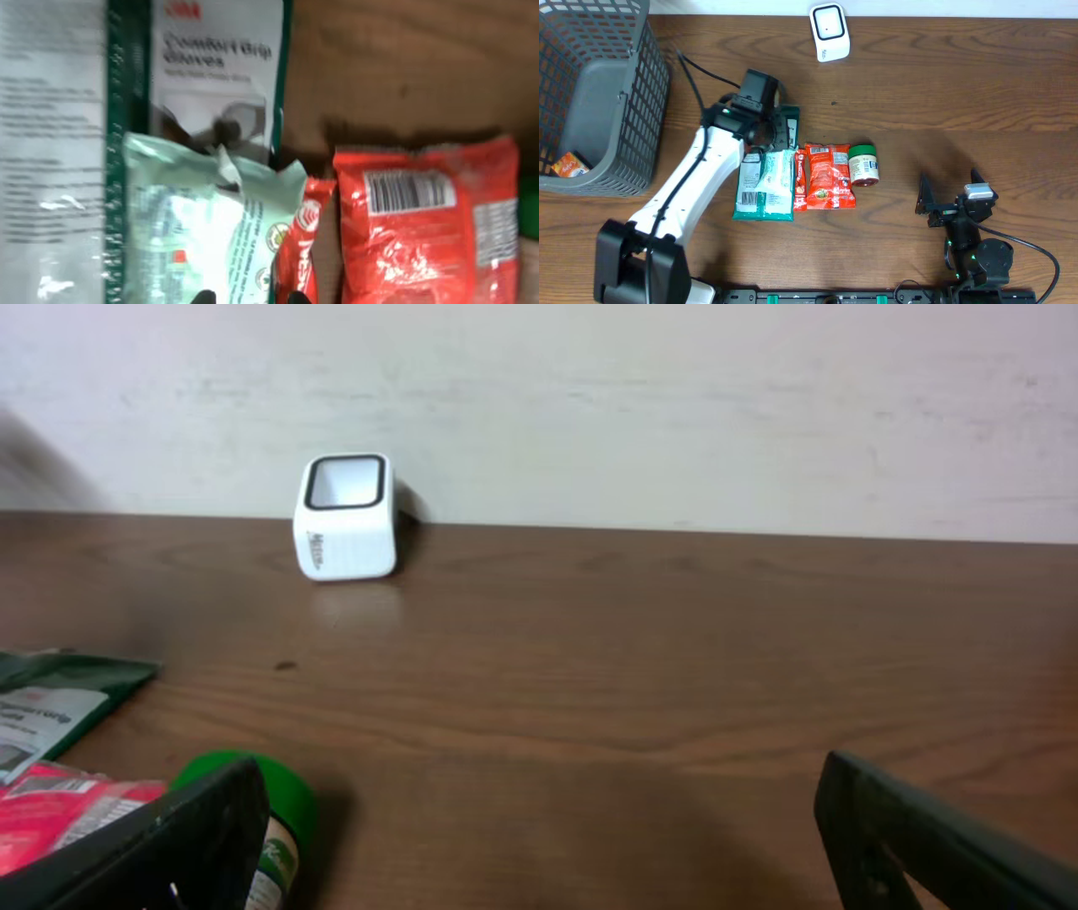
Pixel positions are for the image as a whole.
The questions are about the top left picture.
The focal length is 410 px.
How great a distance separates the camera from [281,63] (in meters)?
0.20

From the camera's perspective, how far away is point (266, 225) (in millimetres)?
174

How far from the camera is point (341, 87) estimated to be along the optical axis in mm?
216

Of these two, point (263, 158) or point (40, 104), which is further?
point (263, 158)

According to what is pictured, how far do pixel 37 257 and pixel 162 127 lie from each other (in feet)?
0.27

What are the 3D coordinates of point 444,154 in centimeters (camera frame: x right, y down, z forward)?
(9.0, 0.1, 21.6)

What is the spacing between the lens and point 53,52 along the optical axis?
171mm

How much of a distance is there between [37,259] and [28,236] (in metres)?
0.01

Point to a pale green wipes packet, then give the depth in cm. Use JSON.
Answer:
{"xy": [200, 231], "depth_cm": 16.7}

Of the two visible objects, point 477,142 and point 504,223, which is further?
point 477,142

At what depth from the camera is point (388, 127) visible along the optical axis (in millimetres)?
225

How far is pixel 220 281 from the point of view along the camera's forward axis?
17.4 cm

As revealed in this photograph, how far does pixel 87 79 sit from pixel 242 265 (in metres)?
0.10

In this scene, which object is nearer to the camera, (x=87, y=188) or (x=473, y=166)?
(x=87, y=188)

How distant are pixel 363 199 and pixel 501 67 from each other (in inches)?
4.78

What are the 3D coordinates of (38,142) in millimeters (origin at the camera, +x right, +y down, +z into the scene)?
(-101, -4, 172)

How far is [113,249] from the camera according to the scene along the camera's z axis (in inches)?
7.21

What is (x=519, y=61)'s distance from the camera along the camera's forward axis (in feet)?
0.79
